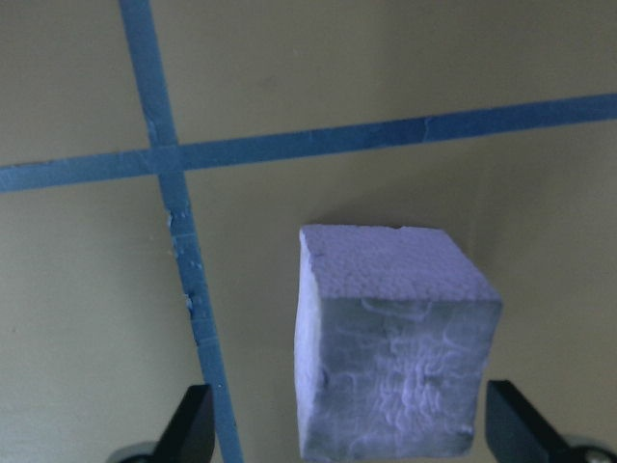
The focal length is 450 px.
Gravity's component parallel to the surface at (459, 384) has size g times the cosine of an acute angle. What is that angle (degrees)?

89 deg

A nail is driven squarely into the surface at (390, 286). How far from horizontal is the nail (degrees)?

1 deg

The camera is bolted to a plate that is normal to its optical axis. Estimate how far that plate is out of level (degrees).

22 deg

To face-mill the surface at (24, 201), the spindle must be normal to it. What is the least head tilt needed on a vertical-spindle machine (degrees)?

0 deg

